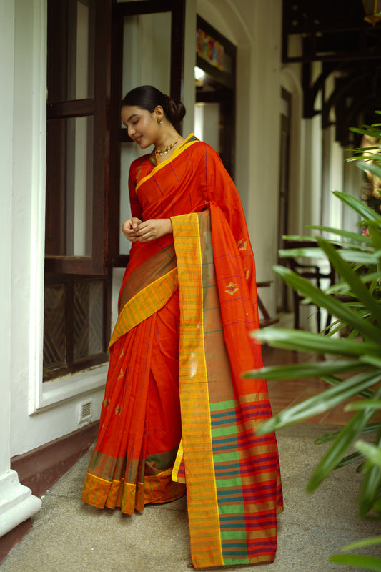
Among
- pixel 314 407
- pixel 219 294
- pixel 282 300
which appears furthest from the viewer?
pixel 282 300

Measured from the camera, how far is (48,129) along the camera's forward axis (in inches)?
99.3

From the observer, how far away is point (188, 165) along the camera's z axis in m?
2.15

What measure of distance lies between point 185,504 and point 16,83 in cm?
163

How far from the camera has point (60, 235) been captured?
8.64 feet

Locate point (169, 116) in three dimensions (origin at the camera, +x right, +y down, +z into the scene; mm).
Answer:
(-80, -635, 2260)

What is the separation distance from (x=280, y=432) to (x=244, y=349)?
1.15 metres

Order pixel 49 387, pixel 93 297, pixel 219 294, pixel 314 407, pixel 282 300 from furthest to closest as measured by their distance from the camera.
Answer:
pixel 282 300
pixel 93 297
pixel 49 387
pixel 219 294
pixel 314 407

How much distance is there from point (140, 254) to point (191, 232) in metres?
0.26

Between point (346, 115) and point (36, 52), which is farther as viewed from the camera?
point (346, 115)

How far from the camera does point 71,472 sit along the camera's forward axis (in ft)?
8.04

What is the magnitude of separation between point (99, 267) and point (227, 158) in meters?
2.97

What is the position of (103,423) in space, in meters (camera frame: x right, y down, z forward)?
(-0.32, 0.50, 2.18)

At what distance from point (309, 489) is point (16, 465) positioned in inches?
58.0

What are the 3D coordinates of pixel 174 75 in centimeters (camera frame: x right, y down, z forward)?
(-7, -100, 285)

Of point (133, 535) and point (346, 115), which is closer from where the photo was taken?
point (133, 535)

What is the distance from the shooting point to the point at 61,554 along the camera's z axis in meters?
1.93

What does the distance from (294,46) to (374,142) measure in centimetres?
574

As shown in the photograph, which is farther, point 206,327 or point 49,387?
point 49,387

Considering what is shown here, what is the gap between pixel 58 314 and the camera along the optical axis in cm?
272

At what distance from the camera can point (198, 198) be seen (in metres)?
2.17

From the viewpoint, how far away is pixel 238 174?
5.12 m

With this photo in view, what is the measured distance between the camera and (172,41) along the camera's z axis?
2826 mm
